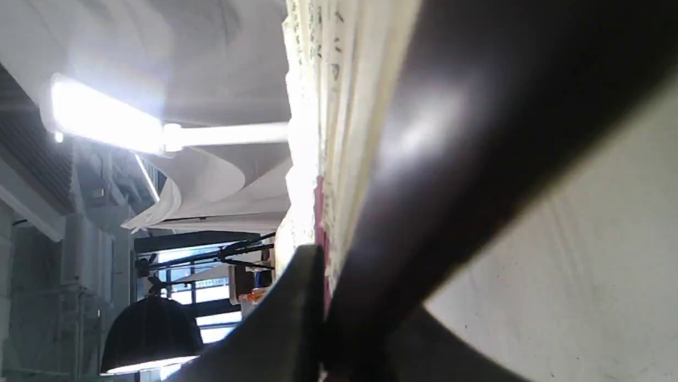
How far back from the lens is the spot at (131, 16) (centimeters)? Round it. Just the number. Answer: 144
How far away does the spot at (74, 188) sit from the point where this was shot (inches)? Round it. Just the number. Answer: 221
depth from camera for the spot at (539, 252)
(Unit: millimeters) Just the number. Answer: 426
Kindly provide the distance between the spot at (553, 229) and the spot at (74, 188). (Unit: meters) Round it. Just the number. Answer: 6.06
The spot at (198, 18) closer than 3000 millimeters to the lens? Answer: Yes.
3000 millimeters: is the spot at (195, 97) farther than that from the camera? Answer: No.
